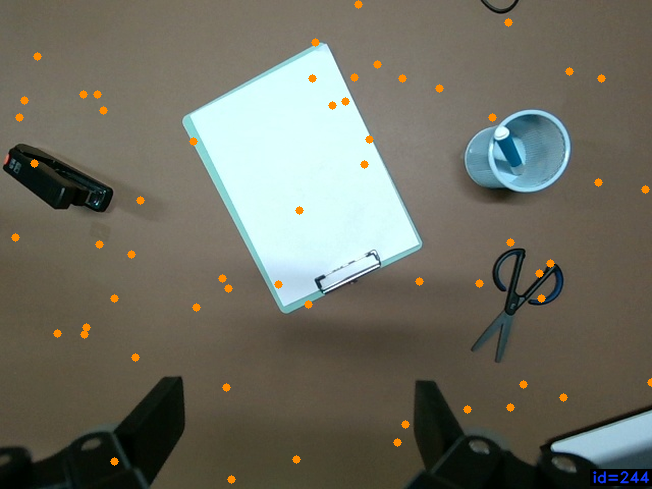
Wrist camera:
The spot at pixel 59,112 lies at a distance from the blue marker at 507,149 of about 60.0 cm.
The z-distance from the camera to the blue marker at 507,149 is 45.1 cm.
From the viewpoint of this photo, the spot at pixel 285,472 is 59.3 cm away.
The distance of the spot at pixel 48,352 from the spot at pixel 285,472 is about 40.3 cm.
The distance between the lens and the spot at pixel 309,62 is 52.6 cm.
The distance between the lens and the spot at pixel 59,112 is 55.1 cm.
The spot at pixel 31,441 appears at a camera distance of 60.9 cm.
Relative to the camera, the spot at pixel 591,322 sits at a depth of 54.4 cm.
